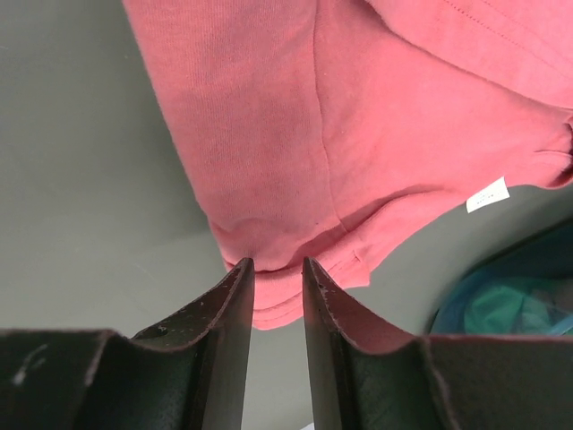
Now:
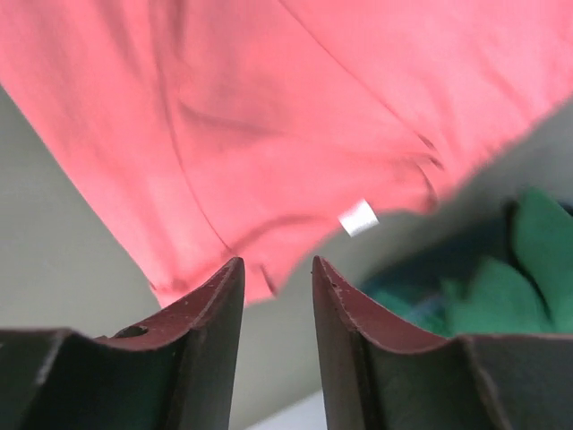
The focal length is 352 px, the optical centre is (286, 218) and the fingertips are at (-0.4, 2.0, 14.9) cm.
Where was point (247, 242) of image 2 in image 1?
[365, 216]
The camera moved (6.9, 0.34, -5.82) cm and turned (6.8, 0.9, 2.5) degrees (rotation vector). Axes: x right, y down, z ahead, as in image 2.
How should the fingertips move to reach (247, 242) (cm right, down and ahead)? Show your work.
In image 1: (365, 216)
Lens distortion: small
Without the rotation = (365, 216) rotated by (-6.8, -0.9, -2.5) degrees = (360, 255)
Disparity in x = 360 - 247 = 113 px
Pixels from centre = 360 - 286 = 74 px
Depth = (focal length * move right - pixels from centre * move ahead) / disparity = (352 * 6.9 - 74 * (-5.82)) / 113 = (2428.8 - (-430.68)) / 113 = 2859.48 / 113 = 25.3 cm
Right of the camera = (x - centre x) * depth / focal length = (247 - 286) * 25.3 / 352 = -2.8 cm
Down from the camera = (y - centre y) * depth / focal length = (242 - 218) * 25.3 / 352 = 1.7 cm
Offset = (right, down, depth) - fingertips = (-2.8, 1.7, 25.3) - (-0.4, 2.0, 14.9) = (-2.4, -0.3, 10.4) cm
Is that point where the fingertips would close? no
